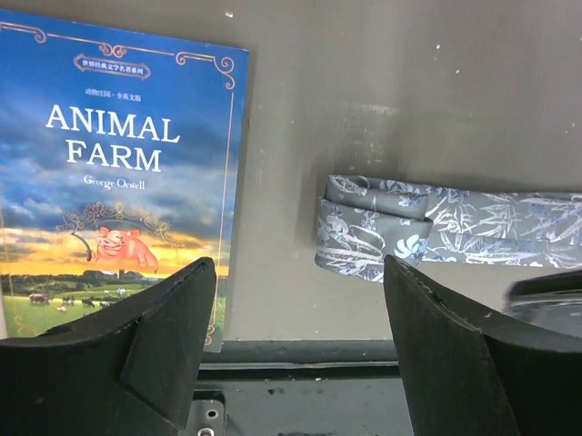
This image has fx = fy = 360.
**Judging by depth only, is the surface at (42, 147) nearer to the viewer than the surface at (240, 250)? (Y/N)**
Y

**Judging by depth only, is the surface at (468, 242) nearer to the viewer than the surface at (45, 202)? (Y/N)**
N

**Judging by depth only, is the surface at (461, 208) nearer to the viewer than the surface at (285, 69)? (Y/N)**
N

